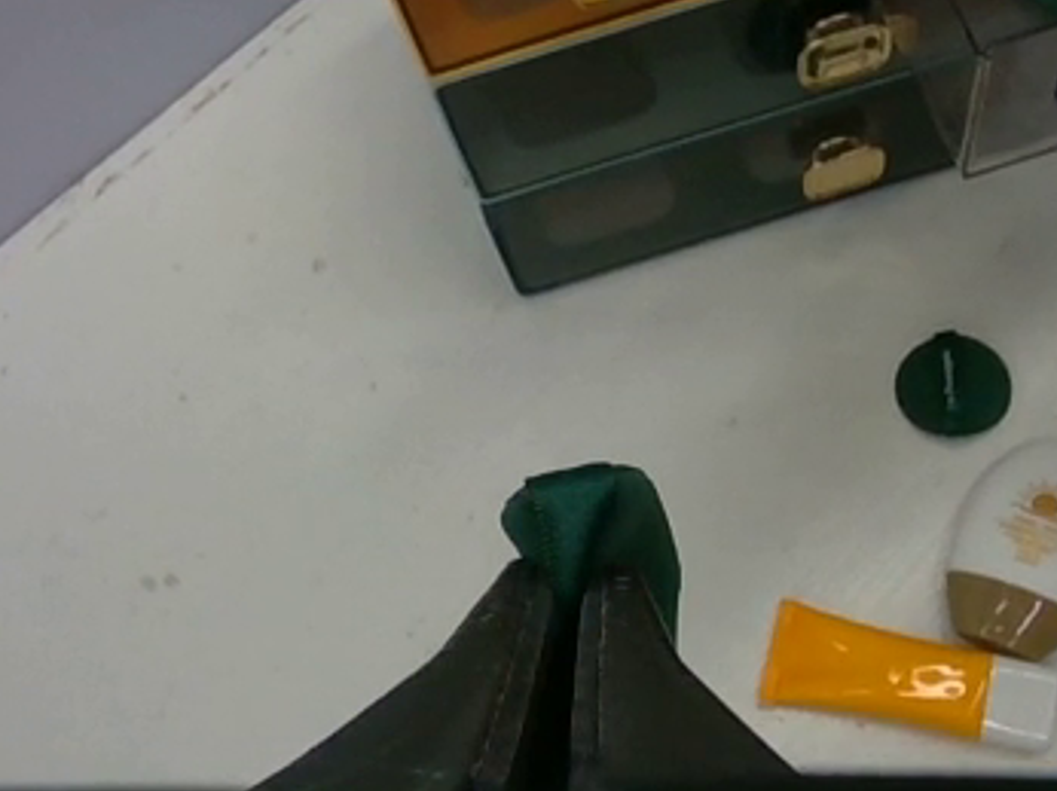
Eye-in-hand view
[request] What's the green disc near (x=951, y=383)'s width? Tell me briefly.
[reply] Around 5.0 centimeters, I'd say.
